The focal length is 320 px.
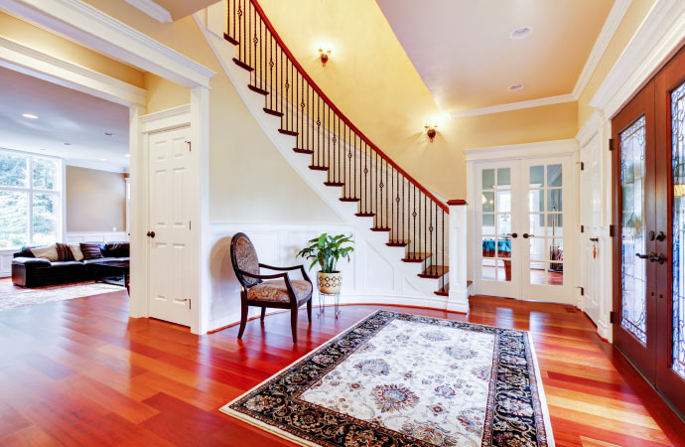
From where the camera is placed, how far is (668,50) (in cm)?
191

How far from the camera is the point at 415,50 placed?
3.34 meters

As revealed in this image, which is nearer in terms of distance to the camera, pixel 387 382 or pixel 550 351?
pixel 387 382

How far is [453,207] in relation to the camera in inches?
159

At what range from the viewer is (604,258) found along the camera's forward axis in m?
3.10

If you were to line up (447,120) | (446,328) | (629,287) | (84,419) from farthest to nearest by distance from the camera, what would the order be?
(447,120)
(446,328)
(629,287)
(84,419)

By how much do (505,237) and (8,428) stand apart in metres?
5.28

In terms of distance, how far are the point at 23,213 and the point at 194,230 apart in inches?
292

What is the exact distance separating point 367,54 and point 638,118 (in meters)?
4.26

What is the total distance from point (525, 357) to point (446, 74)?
3.09 metres

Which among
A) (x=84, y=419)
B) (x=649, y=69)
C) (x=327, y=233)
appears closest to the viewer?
(x=84, y=419)

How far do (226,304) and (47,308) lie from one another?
2.70 meters

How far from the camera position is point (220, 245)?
3.40 m

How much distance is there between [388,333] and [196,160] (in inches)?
100

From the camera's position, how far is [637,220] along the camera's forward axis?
2.49 m

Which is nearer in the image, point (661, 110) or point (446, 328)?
point (661, 110)

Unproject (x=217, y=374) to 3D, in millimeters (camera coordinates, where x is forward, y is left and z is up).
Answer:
(2332, 897, -1090)

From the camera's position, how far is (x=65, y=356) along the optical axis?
2.68 meters

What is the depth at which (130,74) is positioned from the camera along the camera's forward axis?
3607 mm

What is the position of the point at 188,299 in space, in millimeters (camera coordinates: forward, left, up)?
(3396, 1618, -796)

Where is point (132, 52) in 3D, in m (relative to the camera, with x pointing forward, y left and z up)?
(2.50, 1.62, 1.32)

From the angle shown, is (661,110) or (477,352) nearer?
(661,110)

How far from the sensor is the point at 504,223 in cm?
480
